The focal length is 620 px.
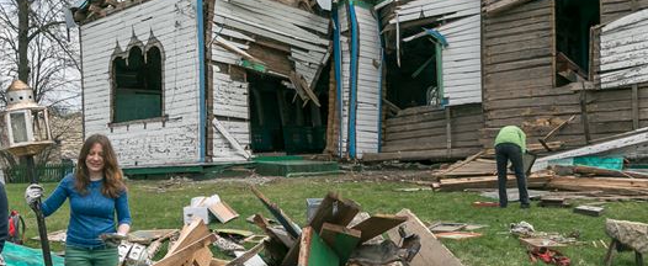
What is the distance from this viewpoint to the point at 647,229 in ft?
21.3

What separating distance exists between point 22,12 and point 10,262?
2276 centimetres

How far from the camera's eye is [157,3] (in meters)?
17.7

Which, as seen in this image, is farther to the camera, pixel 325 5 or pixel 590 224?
pixel 325 5

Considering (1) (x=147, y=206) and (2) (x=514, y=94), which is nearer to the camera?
(1) (x=147, y=206)

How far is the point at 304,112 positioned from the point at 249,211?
11.7 m

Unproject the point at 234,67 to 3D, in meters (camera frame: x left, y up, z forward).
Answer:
(2.52, 1.82, 17.16)

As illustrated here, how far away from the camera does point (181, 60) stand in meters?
17.0

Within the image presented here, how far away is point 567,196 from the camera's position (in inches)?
436

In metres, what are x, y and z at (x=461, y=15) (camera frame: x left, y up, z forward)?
(-3.46, 3.01, 16.40)

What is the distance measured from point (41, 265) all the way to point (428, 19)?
43.4 ft

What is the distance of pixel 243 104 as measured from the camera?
17.4m

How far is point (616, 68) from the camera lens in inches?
558

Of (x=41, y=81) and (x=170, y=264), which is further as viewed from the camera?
(x=41, y=81)

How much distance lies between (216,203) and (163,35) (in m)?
9.49

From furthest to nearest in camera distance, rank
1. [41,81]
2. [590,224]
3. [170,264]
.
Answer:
1. [41,81]
2. [590,224]
3. [170,264]

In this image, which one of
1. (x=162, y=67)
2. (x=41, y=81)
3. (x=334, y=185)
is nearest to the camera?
(x=334, y=185)

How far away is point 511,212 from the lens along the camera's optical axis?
971cm

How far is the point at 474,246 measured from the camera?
7.48 meters

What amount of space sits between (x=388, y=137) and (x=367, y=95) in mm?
1360

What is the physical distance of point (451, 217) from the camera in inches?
379

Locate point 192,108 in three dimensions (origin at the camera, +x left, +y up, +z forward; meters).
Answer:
(3.63, 0.65, 16.83)

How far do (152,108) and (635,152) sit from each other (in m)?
13.9
